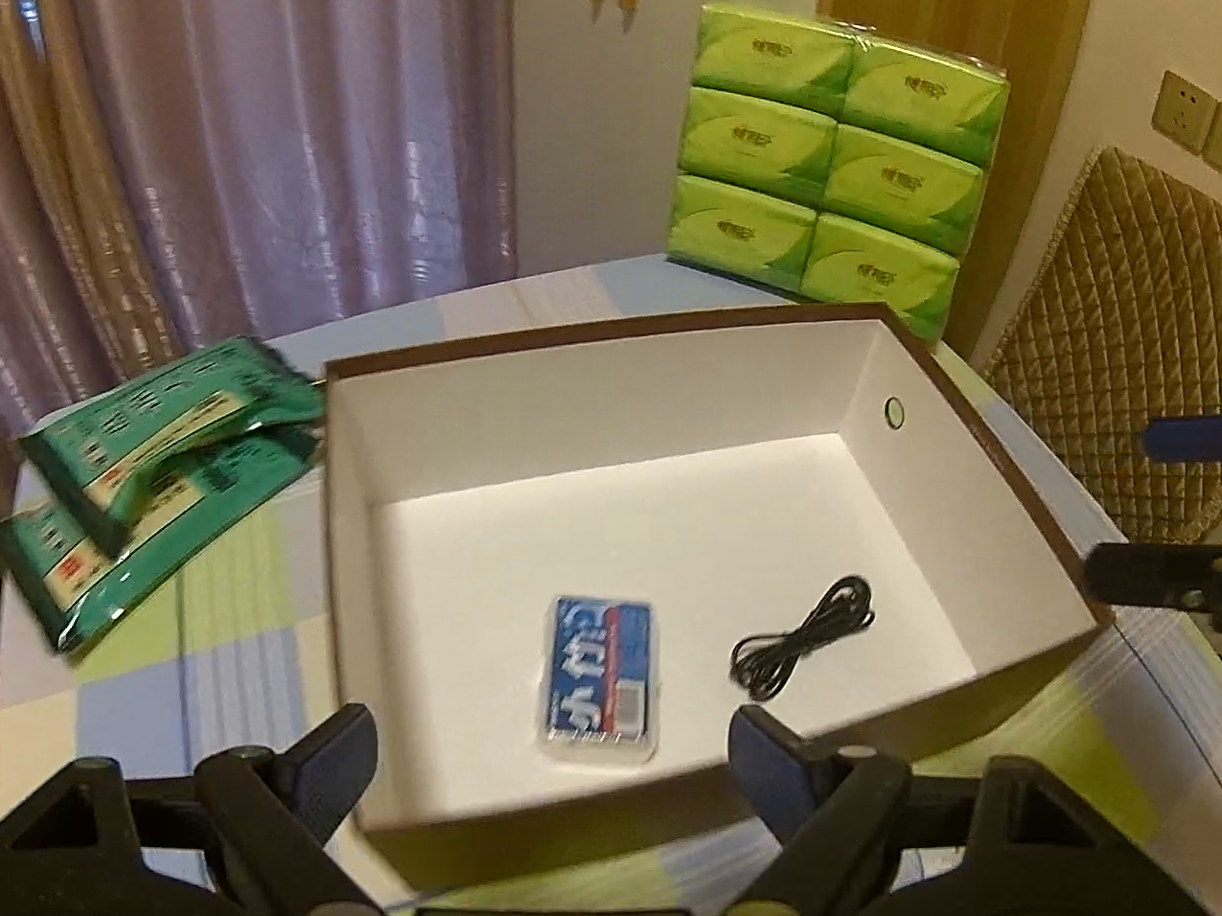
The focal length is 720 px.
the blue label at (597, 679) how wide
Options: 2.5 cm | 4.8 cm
4.8 cm
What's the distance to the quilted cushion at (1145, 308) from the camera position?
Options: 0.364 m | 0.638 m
0.638 m
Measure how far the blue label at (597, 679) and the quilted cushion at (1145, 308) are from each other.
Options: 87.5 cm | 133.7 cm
87.5 cm
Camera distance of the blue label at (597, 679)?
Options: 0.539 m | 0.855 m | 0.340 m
0.340 m
